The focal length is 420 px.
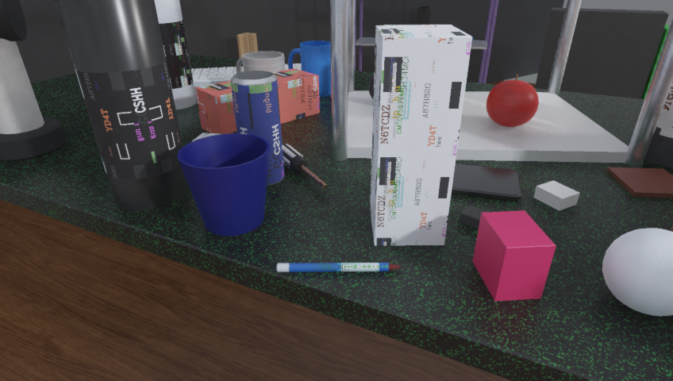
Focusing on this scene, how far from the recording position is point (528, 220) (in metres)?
0.36

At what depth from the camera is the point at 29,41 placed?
2.33m

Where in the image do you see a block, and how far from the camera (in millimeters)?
(513,255), 327 millimeters

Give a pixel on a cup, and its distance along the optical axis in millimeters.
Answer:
(228, 187), 400 millimeters

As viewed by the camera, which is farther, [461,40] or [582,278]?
[582,278]

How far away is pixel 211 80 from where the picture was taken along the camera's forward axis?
957mm

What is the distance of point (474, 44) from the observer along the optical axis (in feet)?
7.17

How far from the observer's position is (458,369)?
4.450ft

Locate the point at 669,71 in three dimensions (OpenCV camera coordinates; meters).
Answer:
(0.403, -0.143, 0.513)

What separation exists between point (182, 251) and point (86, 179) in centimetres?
22.2

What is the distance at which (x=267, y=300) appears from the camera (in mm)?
1642

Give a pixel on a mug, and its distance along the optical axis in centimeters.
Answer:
[315, 63], 84.7 centimeters

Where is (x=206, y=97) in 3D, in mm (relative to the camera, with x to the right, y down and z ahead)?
(-203, -146, 665)

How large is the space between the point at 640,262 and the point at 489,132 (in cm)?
36.3

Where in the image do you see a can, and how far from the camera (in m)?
(259, 114), 0.482 m

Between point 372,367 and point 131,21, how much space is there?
49.18 inches

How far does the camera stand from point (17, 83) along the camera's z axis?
1.937 ft

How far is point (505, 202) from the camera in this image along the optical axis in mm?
492

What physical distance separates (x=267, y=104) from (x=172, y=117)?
0.346ft

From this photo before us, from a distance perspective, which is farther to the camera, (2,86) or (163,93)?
(2,86)
